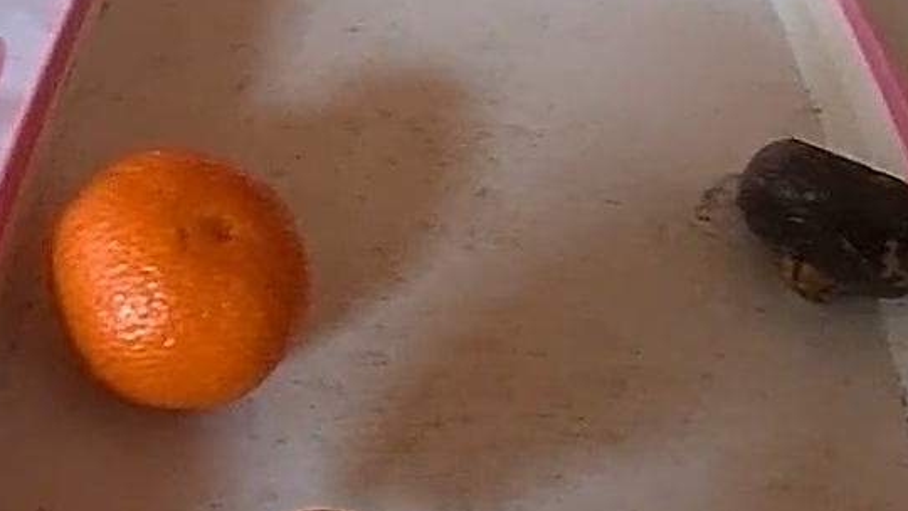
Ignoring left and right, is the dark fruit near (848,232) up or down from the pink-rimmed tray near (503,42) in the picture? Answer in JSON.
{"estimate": "down"}

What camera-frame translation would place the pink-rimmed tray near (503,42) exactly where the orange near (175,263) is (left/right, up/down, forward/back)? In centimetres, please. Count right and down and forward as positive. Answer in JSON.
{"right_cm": -6.4, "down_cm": 5.9, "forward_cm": -9.8}

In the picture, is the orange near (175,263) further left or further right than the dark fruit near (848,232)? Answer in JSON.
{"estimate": "left"}

